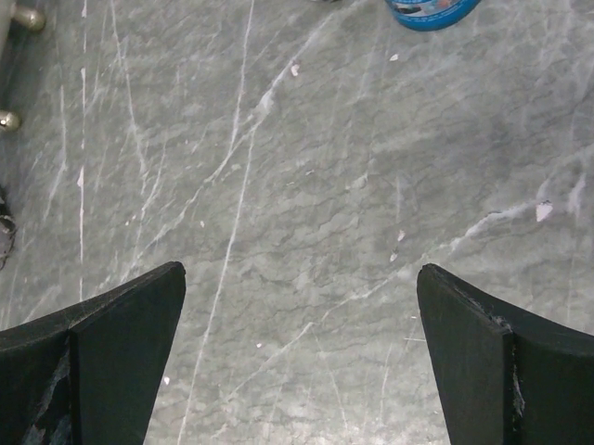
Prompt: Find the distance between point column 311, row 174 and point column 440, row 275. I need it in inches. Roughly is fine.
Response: Estimated: 7 in.

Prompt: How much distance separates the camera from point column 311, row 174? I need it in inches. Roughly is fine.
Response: Approximately 11 in.

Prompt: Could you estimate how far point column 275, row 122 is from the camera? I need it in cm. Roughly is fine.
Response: Somewhere near 31 cm.

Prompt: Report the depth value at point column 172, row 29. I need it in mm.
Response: Roughly 378 mm from the viewpoint.

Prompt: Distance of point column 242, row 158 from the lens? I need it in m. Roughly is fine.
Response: 0.32 m.

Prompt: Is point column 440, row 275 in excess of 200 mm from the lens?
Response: no

